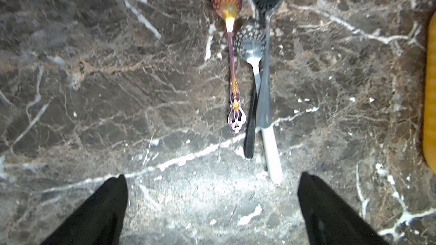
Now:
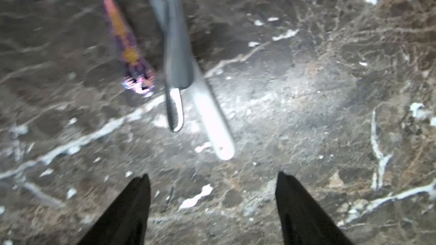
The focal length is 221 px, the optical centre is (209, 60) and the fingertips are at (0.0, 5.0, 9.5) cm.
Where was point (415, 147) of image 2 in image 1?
[381, 196]
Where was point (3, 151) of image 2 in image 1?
[136, 156]
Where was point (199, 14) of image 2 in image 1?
[271, 90]
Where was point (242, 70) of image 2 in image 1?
[288, 125]
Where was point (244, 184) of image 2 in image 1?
[281, 209]
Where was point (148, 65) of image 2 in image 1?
[242, 113]
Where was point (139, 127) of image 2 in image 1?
[226, 153]
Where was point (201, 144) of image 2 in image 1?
[260, 172]
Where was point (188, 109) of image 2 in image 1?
[256, 145]
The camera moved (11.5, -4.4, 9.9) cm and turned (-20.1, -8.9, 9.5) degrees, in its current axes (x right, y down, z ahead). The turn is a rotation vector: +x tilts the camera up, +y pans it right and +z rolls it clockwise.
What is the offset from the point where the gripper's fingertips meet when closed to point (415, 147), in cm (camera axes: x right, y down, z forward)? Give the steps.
Match in image 1: (381, 196)
Lens distortion: small, but non-square pixels can throw off triangulation
Depth ≈ 17.6 cm
Right of the camera ≈ 16.5 cm
Down from the camera ≈ 6.5 cm
From the fingertips = (right, down, depth) - fingertips = (16.5, 6.5, 17.6) - (0.0, 5.0, 9.5) = (16.5, 1.5, 8.1) cm
Between the fingers? no
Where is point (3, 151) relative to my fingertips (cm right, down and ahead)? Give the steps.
Match in image 1: (136, 156)
Lens distortion: small
Corrected for the turn = (136, 156) rotated by (20.1, 8.9, -9.5) degrees = (186, 78)
Shift in x = 186 - 3 = 183 px
Pixels from centre = 186 - 209 = -23 px
Depth = (focal length × move right - pixels from centre × move ahead) / shift = (221 × 11.5 - (-23) × 9.9) / 183 = (2541.5 - (-227.7)) / 183 = 2769.2 / 183 = 15.1 cm
Right of the camera ≈ -14.1 cm
Down from the camera ≈ 5.9 cm
From the fingertips = (right, down, depth) - fingertips = (-14.1, 5.9, 15.1) - (0.0, 5.0, 9.5) = (-14.1, 0.9, 5.6) cm
Between the fingers? no
